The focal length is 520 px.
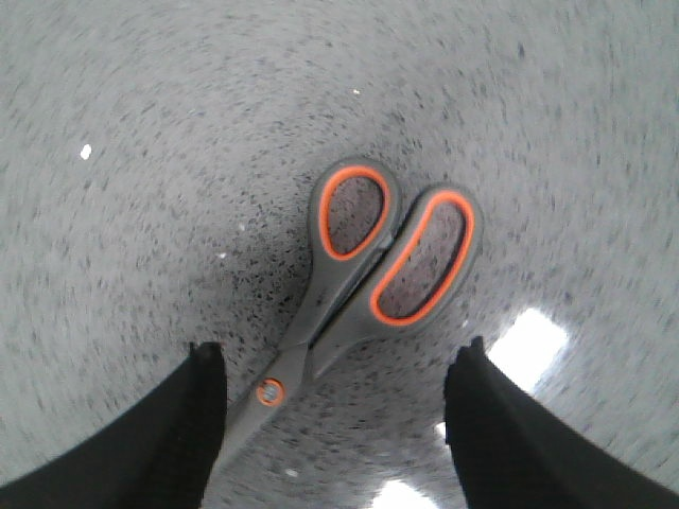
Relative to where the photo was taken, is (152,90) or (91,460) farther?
(152,90)

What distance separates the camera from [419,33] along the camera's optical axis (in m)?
0.25

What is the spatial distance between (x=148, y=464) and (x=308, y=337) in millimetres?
155

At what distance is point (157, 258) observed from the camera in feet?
0.80

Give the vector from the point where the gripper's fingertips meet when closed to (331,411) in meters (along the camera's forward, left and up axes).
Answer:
(0.112, 0.003, -0.044)

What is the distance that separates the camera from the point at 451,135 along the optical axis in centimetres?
24.4

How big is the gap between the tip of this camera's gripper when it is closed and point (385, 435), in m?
0.12

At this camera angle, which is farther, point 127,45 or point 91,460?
point 127,45

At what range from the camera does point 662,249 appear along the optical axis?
0.743 feet

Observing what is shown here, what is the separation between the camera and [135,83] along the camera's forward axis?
0.857 feet

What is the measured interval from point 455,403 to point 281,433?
0.14 meters

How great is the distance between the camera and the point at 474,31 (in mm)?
252

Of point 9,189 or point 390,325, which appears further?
point 9,189

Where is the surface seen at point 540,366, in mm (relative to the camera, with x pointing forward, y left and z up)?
(222, -84, -56)

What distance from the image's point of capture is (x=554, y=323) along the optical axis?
22.5 cm

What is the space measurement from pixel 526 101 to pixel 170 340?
0.646 ft

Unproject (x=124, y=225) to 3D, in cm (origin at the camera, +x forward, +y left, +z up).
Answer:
(24.9, 10.2, 0.4)

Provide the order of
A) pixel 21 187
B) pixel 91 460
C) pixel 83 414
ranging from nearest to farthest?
pixel 91 460
pixel 83 414
pixel 21 187

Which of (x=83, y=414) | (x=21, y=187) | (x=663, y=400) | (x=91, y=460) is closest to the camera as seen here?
(x=91, y=460)

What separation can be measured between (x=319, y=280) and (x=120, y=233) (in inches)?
3.91

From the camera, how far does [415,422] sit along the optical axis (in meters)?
0.22

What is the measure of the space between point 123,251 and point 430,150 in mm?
151

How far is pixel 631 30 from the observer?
9.67 inches

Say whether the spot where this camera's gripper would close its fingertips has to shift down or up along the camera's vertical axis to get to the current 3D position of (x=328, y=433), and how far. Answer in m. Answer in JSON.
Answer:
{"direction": "down", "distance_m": 0.053}

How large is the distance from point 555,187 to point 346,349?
0.386 feet

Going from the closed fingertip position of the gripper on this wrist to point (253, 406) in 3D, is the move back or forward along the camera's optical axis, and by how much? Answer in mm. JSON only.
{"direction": "forward", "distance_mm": 107}

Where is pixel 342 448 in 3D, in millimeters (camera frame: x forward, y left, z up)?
(225, -1, -92)
